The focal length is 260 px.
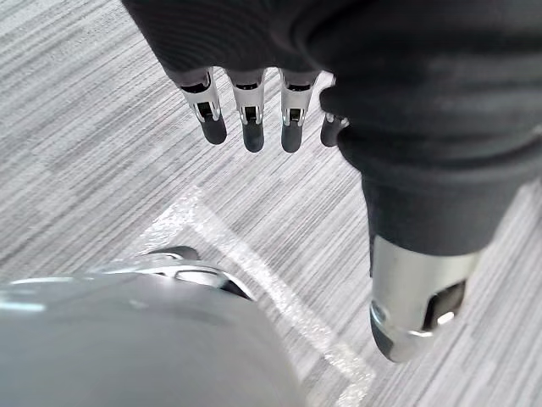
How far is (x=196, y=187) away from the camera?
54.8 cm

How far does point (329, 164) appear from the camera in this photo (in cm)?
65.7

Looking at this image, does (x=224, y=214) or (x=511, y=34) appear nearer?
(x=511, y=34)

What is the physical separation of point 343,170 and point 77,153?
1.894 feet

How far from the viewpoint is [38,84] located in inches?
18.48

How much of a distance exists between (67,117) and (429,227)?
0.63 m

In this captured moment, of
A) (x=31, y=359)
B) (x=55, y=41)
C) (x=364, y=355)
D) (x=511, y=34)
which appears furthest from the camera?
(x=364, y=355)

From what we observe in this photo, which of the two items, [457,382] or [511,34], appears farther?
[457,382]

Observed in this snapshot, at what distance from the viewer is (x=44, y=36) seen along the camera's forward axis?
47.6 cm

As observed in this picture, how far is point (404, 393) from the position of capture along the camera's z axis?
0.67 meters

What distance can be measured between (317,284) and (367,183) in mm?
585

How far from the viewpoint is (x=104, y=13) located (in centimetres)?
50.8

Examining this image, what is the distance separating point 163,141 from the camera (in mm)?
526

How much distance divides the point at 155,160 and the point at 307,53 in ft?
1.71

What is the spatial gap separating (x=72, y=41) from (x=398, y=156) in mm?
681

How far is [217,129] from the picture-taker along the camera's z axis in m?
0.17

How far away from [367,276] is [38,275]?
2.269 ft

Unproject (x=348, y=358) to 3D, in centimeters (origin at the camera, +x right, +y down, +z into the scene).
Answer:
(17.2, 36.4, 63.2)

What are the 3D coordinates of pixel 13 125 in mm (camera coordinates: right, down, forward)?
(-478, -153, 455)

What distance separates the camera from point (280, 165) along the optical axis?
2.036ft

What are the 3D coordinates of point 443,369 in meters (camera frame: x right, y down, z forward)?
(0.458, 0.441, 0.710)

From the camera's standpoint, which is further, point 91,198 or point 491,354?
point 491,354

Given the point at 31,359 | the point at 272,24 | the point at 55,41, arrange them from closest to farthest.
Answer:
the point at 272,24
the point at 31,359
the point at 55,41
